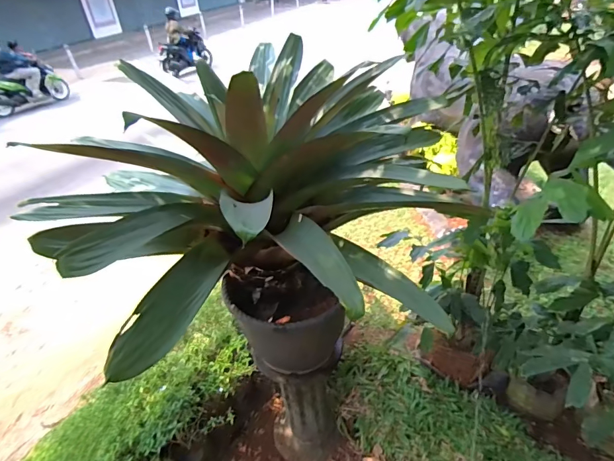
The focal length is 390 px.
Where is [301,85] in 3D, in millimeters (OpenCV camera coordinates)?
(-19, -441, 1191)

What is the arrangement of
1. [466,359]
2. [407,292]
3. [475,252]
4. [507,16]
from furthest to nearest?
[466,359]
[475,252]
[507,16]
[407,292]

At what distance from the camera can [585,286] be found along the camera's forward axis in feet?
3.932

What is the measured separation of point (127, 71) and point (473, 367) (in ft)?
5.078

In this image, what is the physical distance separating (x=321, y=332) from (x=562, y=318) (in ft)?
2.798

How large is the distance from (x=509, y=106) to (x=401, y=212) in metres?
1.512

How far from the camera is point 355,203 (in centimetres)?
107.2

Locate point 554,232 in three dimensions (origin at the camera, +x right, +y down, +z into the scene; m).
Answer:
(1.486, 0.014, 2.374)

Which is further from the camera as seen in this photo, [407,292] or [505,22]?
[505,22]

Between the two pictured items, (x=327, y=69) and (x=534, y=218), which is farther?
(x=327, y=69)

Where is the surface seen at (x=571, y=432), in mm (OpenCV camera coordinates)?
(965, 739, 1446)

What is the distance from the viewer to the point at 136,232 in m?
0.770

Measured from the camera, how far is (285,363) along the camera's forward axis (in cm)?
116.0

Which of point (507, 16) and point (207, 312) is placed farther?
point (207, 312)

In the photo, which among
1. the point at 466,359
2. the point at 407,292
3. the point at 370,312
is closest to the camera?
the point at 407,292

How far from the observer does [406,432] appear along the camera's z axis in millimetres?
1471

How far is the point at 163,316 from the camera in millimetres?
700

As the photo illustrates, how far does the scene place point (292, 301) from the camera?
117.7 centimetres

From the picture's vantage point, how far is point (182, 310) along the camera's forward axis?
71.6 centimetres

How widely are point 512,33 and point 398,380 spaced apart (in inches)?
50.82

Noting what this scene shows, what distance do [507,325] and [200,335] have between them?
108.2cm

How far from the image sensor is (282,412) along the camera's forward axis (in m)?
1.656

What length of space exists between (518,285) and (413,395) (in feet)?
1.966
